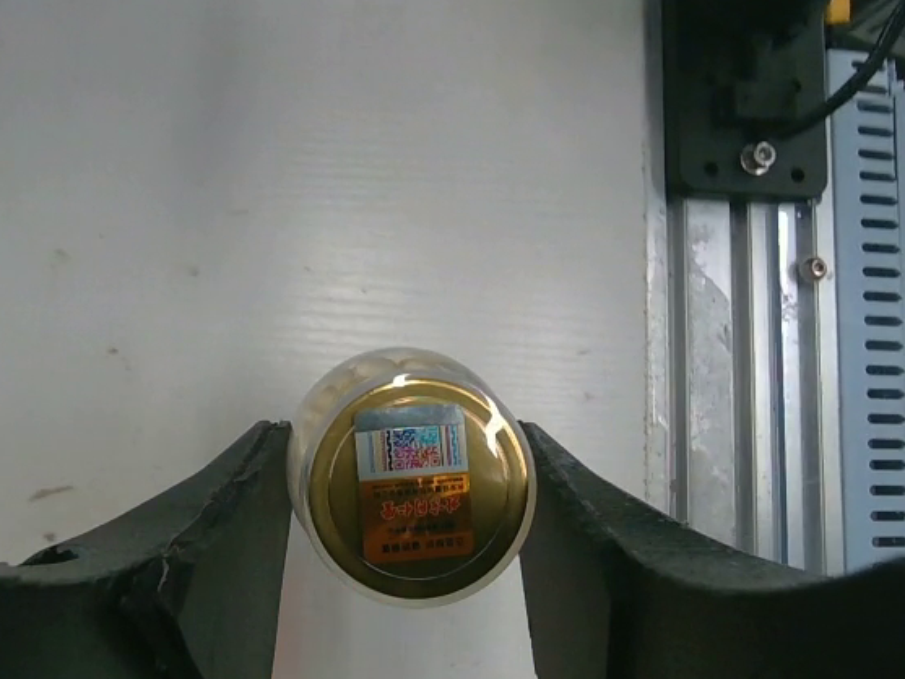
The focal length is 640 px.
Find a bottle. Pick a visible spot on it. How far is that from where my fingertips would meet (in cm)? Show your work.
Where the fingertips would meet: at (405, 439), depth ≈ 14.9 cm
Bottle: at (413, 489), depth ≈ 10.5 cm
Ahead = object depth − fingertip depth = 10.5 − 14.9 = -4.4 cm
Right of the fingertips ≈ 0.1 cm
Down from the fingertips ≈ 0.3 cm
Straight-line distance = √(ahead² + right² + down²) = √((-4.4)² + 0.1² + 0.3²) = 4.4 cm
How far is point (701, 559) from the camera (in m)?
0.073
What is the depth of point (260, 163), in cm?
25.3
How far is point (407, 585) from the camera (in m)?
0.105
